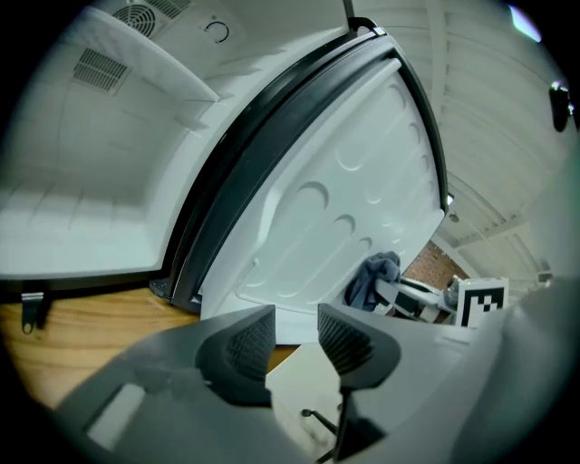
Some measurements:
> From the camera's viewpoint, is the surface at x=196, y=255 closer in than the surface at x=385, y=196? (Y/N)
Y.
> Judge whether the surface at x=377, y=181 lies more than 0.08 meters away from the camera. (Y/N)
Y.
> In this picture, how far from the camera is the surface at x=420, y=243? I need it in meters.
Approx. 0.250 meters.
